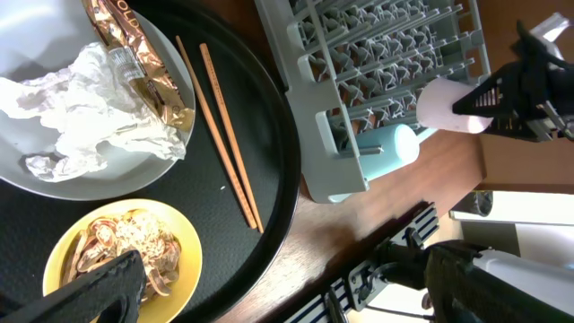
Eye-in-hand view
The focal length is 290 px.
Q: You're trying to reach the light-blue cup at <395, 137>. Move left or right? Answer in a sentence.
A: To line up with the light-blue cup at <395, 137>, the gripper must shift right.
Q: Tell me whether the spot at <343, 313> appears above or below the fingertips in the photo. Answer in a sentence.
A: In the photo, the spot at <343, 313> is below the fingertips.
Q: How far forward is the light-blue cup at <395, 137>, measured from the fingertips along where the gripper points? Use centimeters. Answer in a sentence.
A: Projected onto the approach axis, the distance from the fingertips to the light-blue cup at <395, 137> comes to 29.5 cm.
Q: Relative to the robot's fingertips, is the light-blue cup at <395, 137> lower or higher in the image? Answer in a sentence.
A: In the image, the light-blue cup at <395, 137> appears higher than the robot's fingertips.
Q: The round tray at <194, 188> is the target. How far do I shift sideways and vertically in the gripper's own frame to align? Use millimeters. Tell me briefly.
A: It's 105 mm left and 100 mm down.
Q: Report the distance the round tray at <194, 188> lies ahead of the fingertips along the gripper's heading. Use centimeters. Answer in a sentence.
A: The round tray at <194, 188> lies ahead of the gripper tips, along the gripper axis, by 21.1 cm.
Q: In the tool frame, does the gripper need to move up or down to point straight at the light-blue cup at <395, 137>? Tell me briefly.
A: The gripper should go down.
